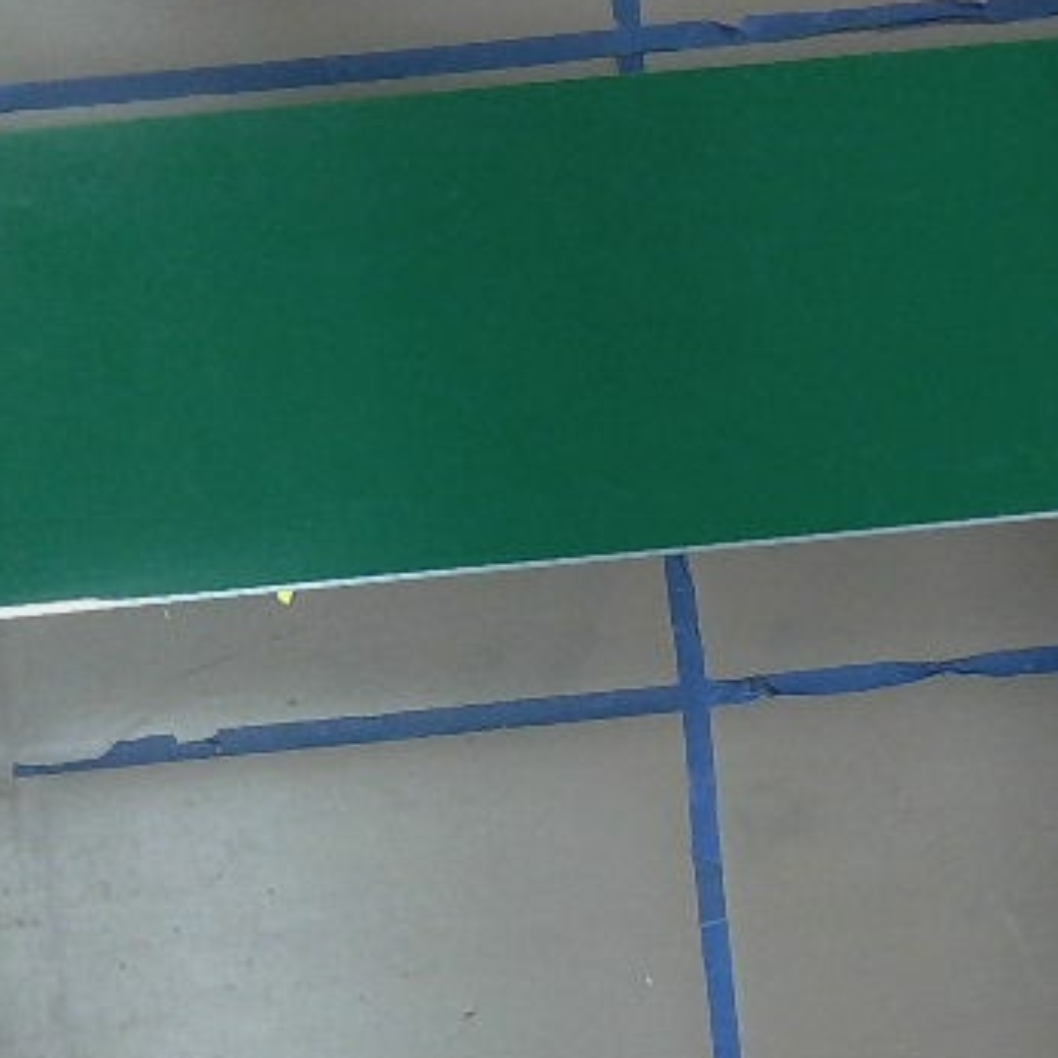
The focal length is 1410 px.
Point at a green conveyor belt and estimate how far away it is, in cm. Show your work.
Pixel: (654, 312)
Opposite edges: (629, 77), (674, 545)
Apparent size = √((674 − 629)² + (545 − 77)²) = 470 px
Real size ≈ 14.8 cm
Distance = focal length × real size ÷ apparent size = 1410 × 14.8 ÷ 470 = 44.4 cm
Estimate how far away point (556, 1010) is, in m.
0.529
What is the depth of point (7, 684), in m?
0.518
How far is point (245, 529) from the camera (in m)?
0.442
